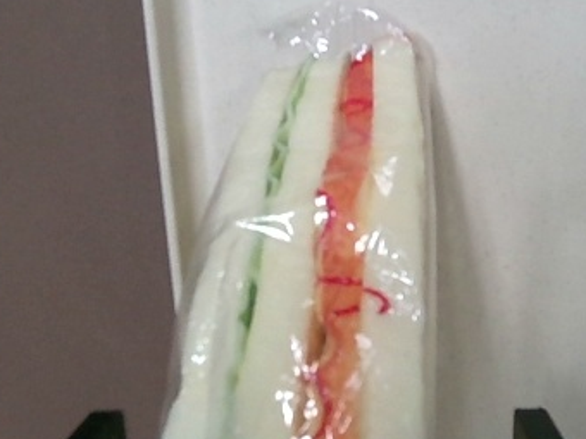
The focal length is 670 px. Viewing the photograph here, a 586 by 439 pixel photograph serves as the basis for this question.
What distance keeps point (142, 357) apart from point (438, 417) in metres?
0.099

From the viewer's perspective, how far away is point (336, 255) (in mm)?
144

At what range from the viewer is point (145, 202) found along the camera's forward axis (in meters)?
0.221

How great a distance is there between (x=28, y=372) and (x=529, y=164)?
0.182 meters

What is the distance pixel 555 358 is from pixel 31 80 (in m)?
0.189

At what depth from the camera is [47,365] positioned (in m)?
0.240

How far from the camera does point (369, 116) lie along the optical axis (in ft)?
0.559

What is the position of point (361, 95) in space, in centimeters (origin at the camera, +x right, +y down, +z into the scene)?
(1.8, -3.3, 17.6)

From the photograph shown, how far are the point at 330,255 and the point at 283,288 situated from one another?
1.2 cm

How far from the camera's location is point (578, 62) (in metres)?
0.177

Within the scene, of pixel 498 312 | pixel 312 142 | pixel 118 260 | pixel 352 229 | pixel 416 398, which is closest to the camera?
pixel 416 398

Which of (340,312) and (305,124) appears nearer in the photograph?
(340,312)

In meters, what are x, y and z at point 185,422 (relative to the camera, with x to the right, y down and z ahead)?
(-0.020, 0.038, 0.131)

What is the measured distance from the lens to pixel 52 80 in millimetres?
225

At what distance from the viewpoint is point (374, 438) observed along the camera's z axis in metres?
0.122

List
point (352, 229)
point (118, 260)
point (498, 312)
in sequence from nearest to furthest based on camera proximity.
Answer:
point (352, 229) → point (498, 312) → point (118, 260)

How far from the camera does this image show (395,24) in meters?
0.190

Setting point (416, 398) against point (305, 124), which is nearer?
point (416, 398)

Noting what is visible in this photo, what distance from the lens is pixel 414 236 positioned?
0.146m

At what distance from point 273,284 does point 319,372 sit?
2.3 centimetres

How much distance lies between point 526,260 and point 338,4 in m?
0.094

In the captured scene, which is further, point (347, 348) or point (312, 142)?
point (312, 142)

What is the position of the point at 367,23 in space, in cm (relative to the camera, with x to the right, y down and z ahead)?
(2.2, -5.8, 19.2)
